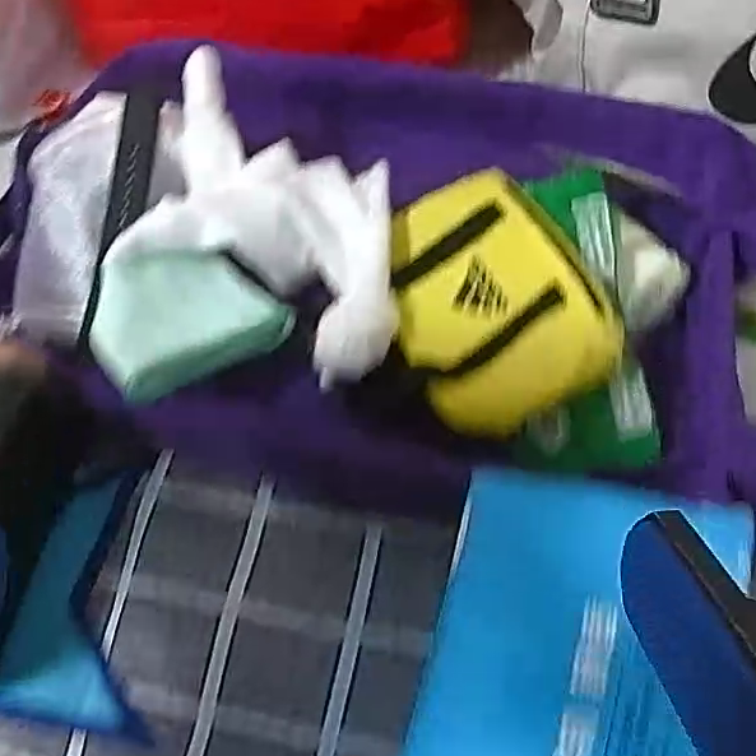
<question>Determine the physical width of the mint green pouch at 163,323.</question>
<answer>6.8 cm</answer>
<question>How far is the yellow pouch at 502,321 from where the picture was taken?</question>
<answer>27.1 cm</answer>
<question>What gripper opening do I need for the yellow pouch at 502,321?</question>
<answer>7.3 cm</answer>
